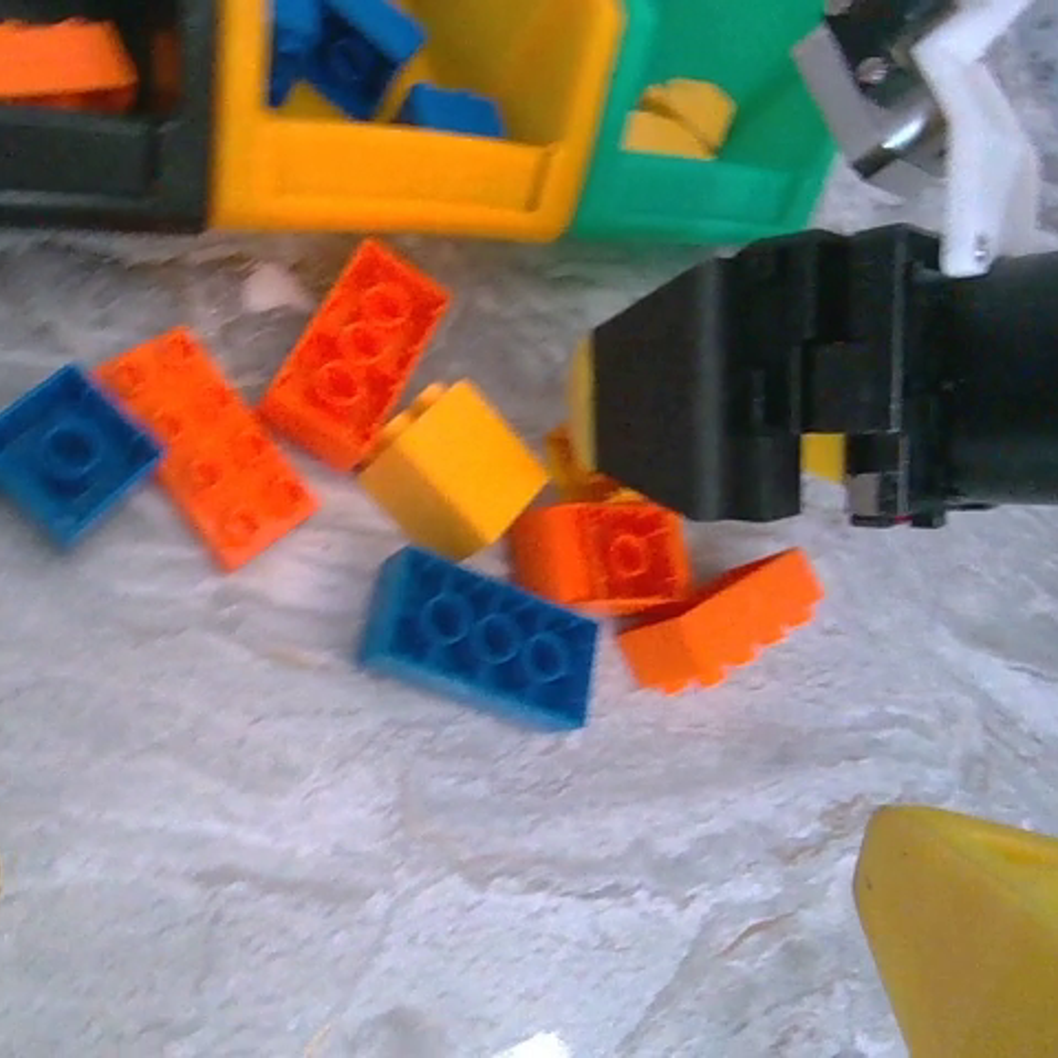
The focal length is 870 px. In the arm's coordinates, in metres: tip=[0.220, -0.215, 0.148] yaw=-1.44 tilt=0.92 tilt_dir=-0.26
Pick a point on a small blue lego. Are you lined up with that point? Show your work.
Small blue lego: pixel (60, 450)
Going straight down, the gripper lands at: (172, 866)
Gap right in the image ≈ -0.040 m
Gap up in the image ≈ 0.092 m
Image right, in the arm's axes = (cos(yaw), sin(yaw)) = (cos(-1.44), sin(-1.44)) = (0.130, -0.991)
Image up, in the arm's axes = (-sin(yaw), cos(yaw)) = (0.991, 0.130)
Move = gap right · image right + gap up · image up = -0.040 · (0.130, -0.991) + 0.092 · (0.991, 0.130) = (0.086, 0.052) m
New position = tip + move = (0.220, -0.215) + (0.086, 0.052) = (0.306, -0.163) m
Length of the move = √(0.086² + 0.052²) = 0.100 m
Lined up (within 0.02 m)? 0.100 ≥ 0.02, so no
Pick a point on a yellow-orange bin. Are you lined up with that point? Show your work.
Yellow-orange bin: pixel (300, 166)
Going straight down, the gripper lands at: (172, 866)
Gap right in the image ≈ 0.006 m
Gap up in the image ≈ 0.175 m
Image right, in the arm's axes = (cos(yaw), sin(yaw)) = (cos(-1.44), sin(-1.44)) = (0.130, -0.991)
Image up, in the arm's axes = (-sin(yaw), cos(yaw)) = (0.991, 0.130)
Move = gap right · image right + gap up · image up = 0.006 · (0.130, -0.991) + 0.175 · (0.991, 0.130) = (0.174, 0.017) m
New position = tip + move = (0.220, -0.215) + (0.174, 0.017) = (0.394, -0.198) m
Length of the move = √(0.174² + 0.017²) = 0.175 m
Lined up (within 0.02 m)? 0.175 ≥ 0.02, so no
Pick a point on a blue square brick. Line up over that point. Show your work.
Blue square brick: pixel (373, 38)
Going straight down, the gripper lands at: (172, 866)
Gap right in the image ≈ 0.028 m
Gap up in the image ≈ 0.239 m
Image right, in the arm's axes = (cos(yaw), sin(yaw)) = (cos(-1.44), sin(-1.44)) = (0.130, -0.991)
Image up, in the arm's axes = (-sin(yaw), cos(yaw)) = (0.991, 0.130)
Move = gap right · image right + gap up · image up = 0.028 · (0.130, -0.991) + 0.239 · (0.991, 0.130) = (0.240, 0.003) m
New position = tip + move = (0.220, -0.215) + (0.240, 0.003) = (0.460, -0.212) m
Length of the move = √(0.240² + 0.003²) = 0.240 m
Lined up to begin with (within 0.02 m)? 0.240 ≥ 0.02, so no
